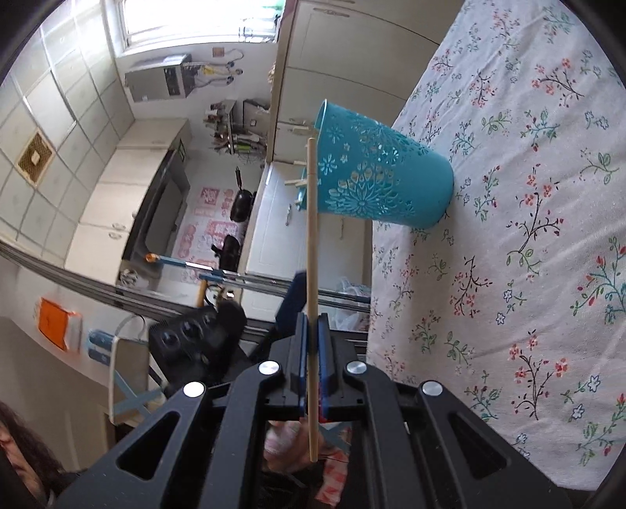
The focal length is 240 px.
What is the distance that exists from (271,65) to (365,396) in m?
1.828

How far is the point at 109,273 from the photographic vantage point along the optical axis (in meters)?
1.198

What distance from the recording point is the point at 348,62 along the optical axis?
775 millimetres

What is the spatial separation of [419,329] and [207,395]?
0.242m

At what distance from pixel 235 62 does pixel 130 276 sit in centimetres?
163.0

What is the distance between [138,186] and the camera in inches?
55.07

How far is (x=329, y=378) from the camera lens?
0.075 metres

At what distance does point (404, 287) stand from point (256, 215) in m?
1.166

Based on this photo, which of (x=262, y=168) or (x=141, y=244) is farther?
(x=262, y=168)

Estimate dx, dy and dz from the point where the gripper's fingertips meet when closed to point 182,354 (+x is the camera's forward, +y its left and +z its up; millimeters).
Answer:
(50, 117, -45)

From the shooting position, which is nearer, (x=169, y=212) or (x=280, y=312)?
(x=280, y=312)

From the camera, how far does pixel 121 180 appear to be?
138.1cm

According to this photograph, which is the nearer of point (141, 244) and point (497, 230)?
point (497, 230)

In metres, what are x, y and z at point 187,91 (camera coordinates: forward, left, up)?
(1.265, 0.932, 1.270)

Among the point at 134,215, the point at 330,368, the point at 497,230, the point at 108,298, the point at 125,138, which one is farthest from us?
the point at 125,138

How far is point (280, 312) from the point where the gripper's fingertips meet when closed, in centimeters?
7.9

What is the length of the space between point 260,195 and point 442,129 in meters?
1.268

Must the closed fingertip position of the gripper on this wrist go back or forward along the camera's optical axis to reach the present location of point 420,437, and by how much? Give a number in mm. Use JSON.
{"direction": "back", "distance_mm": 76}

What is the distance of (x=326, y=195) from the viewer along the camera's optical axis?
8.74 inches

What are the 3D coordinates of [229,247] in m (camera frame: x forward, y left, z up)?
(1.480, 0.534, 0.097)

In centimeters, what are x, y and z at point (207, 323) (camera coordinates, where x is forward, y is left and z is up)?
(22.3, 10.8, -6.2)

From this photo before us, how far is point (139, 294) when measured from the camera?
0.542 m

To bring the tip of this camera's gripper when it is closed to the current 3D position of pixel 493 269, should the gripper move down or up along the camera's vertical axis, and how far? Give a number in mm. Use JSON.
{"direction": "up", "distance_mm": 31}

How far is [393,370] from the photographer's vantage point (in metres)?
0.273

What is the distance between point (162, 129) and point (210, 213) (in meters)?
0.942

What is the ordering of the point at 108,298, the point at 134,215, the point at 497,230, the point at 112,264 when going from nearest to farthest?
1. the point at 497,230
2. the point at 108,298
3. the point at 112,264
4. the point at 134,215

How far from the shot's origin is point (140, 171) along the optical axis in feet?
4.699
